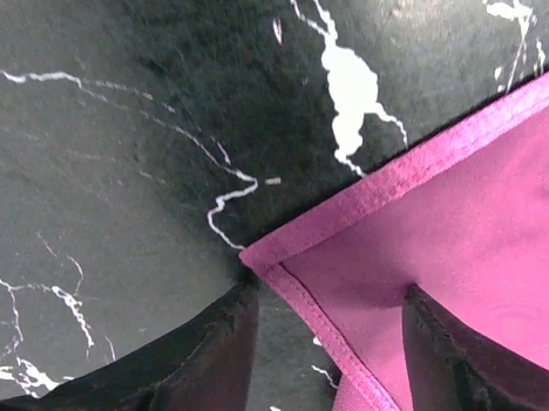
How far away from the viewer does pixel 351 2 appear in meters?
0.099

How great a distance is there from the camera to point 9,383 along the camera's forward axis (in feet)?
0.550

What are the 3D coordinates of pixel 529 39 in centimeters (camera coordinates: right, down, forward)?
(5.6, -3.6, 10.6)

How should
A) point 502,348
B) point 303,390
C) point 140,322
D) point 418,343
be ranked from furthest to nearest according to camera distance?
point 303,390 → point 140,322 → point 418,343 → point 502,348

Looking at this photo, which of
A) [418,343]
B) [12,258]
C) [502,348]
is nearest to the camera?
[502,348]

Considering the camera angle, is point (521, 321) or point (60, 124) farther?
point (521, 321)

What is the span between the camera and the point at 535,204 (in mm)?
131

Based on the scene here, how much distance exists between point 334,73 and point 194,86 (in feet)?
0.096

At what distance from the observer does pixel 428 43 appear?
0.346 ft

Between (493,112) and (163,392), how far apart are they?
0.304 feet

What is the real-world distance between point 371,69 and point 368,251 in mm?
52

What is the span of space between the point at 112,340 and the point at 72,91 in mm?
82

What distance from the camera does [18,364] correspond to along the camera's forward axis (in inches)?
6.36

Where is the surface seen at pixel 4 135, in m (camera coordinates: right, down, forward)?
(-0.055, -0.014, 0.112)

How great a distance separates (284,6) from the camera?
9.9 centimetres

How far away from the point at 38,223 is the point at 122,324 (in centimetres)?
4.3

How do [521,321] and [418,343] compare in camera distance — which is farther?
[521,321]

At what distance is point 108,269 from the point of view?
0.140 m

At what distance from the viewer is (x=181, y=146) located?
11.7 cm

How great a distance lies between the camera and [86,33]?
0.328 feet

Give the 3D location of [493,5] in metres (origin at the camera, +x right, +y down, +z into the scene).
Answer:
(0.045, -0.041, 0.101)

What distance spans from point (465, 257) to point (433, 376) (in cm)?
5.6

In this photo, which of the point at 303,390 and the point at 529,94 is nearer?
the point at 529,94
